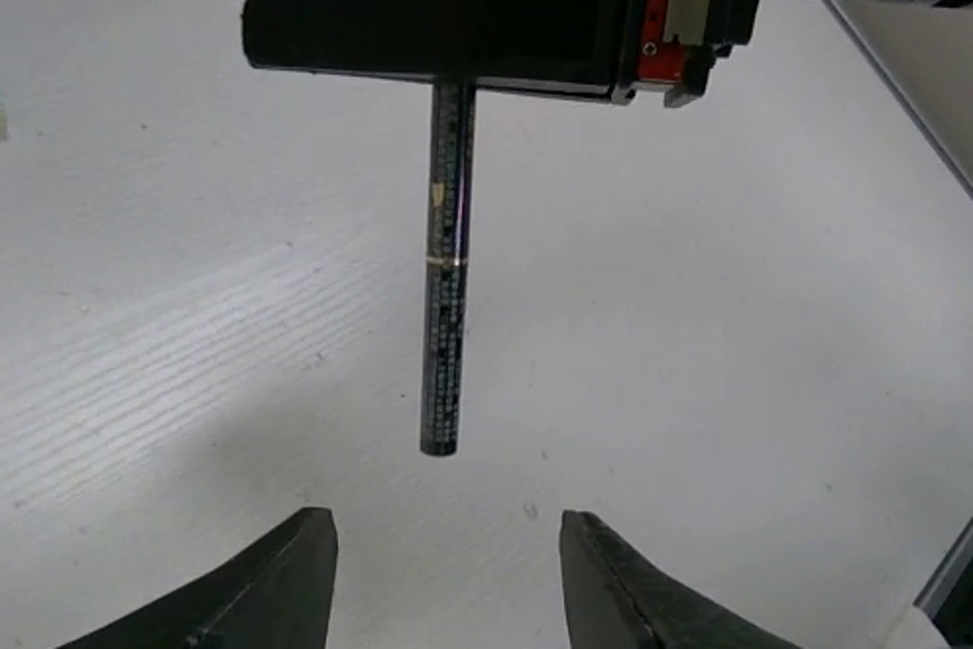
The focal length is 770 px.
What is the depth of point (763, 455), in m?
0.385
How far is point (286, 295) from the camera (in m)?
0.306
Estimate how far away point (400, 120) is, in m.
0.360
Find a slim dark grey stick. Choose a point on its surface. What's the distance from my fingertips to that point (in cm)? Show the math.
Where the fingertips would meet: pixel (445, 525), depth: about 14.9 cm
Slim dark grey stick: pixel (455, 101), depth: about 15.8 cm
Ahead = object depth - fingertip depth = 15.8 - 14.9 = 0.9 cm
Right of the fingertips: about 0.2 cm
Down from the fingertips: about -8.6 cm
Total distance = sqrt(ahead^2 + right^2 + down^2) = sqrt(0.9^2 + 0.2^2 + (-8.6)^2) = 8.6 cm
